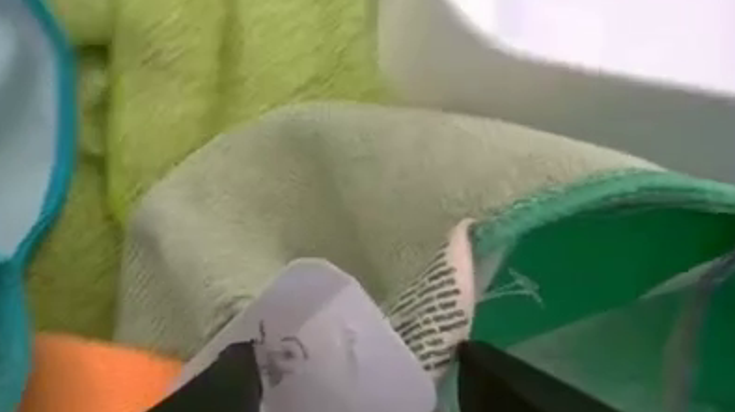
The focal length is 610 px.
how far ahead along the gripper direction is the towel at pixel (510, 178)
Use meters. 0.024 meters
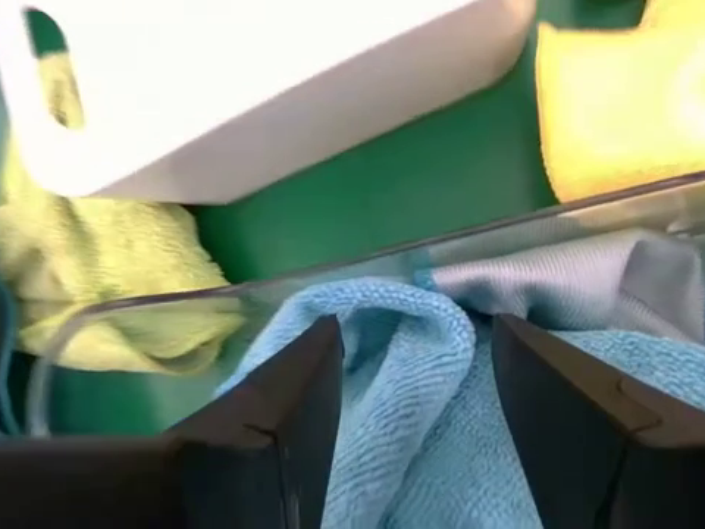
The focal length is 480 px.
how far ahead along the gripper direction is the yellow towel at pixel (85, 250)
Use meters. 0.125 meters
